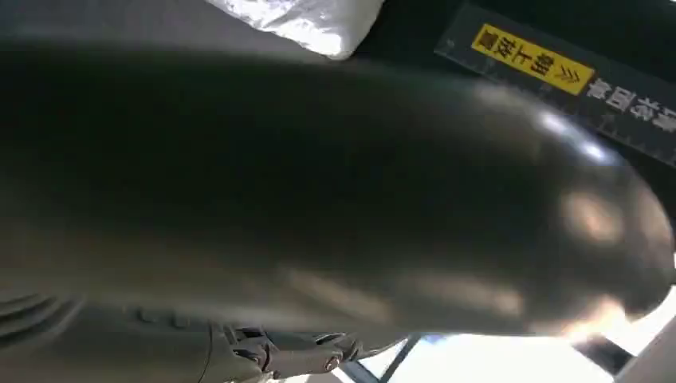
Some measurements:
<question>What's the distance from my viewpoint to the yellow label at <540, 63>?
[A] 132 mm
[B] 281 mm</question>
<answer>[B]</answer>
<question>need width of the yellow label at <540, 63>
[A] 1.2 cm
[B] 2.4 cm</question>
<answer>[B]</answer>
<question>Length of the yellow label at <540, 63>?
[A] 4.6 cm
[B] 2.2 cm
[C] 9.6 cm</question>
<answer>[C]</answer>
